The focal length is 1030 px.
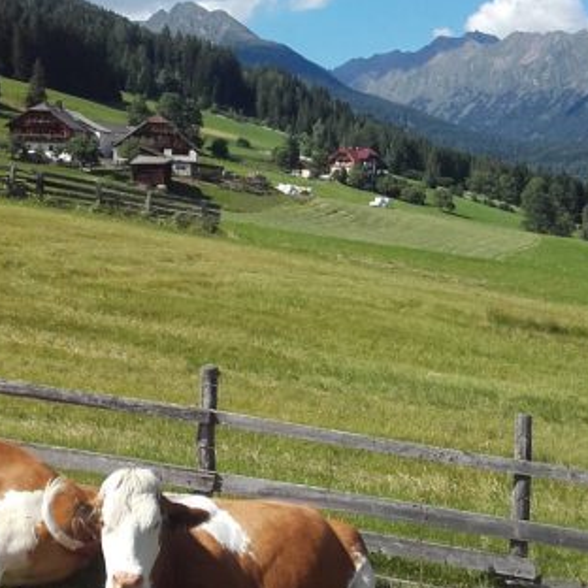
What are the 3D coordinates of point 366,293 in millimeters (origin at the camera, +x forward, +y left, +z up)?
(35187, -2481, 20)

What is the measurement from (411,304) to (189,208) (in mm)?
23960

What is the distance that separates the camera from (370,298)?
34.1 metres

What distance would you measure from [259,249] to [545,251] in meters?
37.3

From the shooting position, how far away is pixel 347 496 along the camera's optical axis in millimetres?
8363

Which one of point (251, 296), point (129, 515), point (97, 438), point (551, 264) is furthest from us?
point (551, 264)

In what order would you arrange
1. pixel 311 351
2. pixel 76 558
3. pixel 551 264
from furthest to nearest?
pixel 551 264 → pixel 311 351 → pixel 76 558

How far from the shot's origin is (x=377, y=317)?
100ft

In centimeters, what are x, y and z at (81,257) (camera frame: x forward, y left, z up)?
(3265, 661, 112)

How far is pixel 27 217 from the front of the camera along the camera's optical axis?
4011 cm

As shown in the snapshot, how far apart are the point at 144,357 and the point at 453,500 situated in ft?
32.8

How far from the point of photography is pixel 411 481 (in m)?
12.7

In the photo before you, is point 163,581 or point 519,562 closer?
point 163,581

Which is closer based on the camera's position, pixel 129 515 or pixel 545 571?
pixel 129 515

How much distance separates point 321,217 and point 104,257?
4609 cm

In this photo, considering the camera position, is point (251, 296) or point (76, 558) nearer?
point (76, 558)

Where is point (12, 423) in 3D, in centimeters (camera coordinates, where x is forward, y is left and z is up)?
(1335, 364, -167)

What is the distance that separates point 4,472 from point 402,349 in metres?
19.3

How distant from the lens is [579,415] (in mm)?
21014

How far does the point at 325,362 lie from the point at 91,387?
23.3ft

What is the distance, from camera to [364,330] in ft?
92.1

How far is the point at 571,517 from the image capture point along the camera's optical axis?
41.2 feet

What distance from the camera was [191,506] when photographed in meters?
6.97
